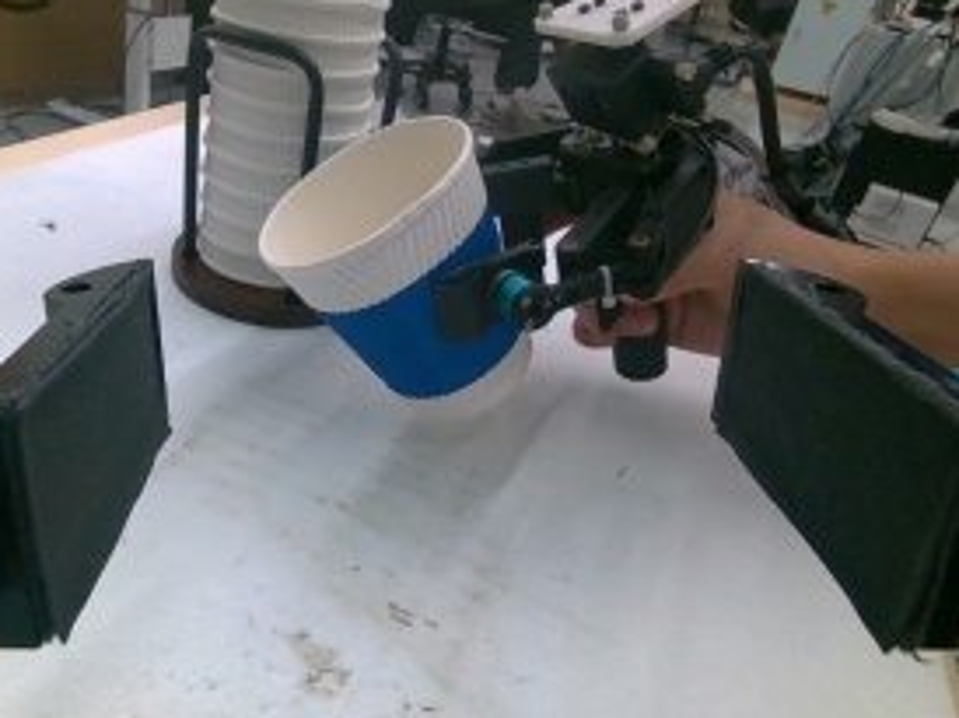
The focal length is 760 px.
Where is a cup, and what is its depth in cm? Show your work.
Location: (407, 166)
Endpoints: (351, 144), (427, 410)
Span in pixels = sqrt((427 - 351)^2 + (410 - 144)^2) = 277 px
Real span ≈ 10.3 cm
Distance from the camera = focal length * real span / span in pixels = 760 * 10.3 / 277 = 28.3 cm
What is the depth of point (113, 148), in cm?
52.7
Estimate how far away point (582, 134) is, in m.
0.305
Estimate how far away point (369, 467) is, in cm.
28.7
